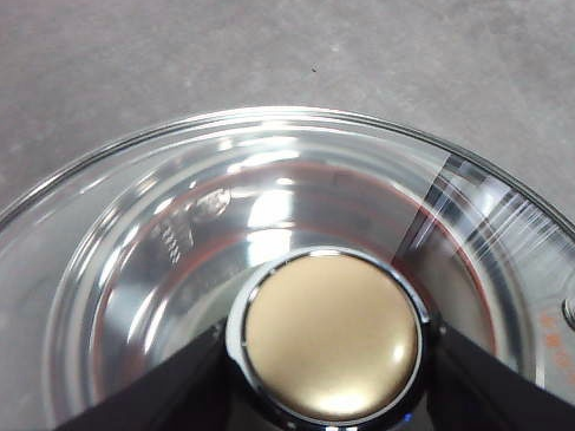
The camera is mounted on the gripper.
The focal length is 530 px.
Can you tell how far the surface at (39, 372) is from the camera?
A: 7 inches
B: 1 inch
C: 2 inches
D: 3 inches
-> A
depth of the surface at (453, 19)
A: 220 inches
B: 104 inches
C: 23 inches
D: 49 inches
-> C
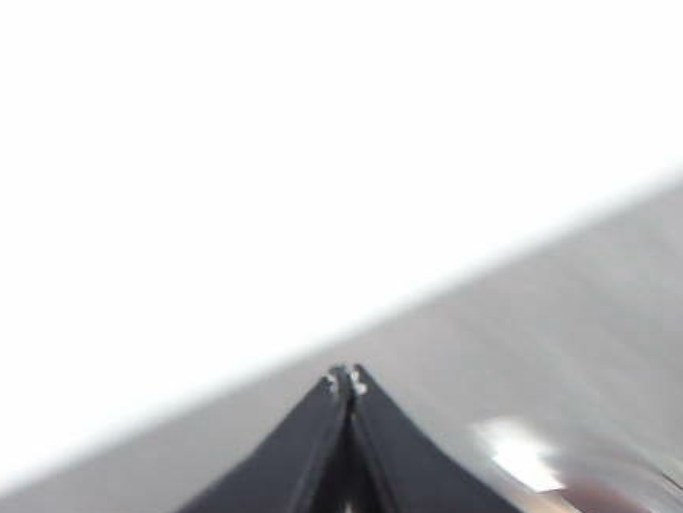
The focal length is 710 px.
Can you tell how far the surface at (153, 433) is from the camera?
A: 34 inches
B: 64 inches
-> A
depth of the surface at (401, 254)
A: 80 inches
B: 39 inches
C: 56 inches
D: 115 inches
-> B
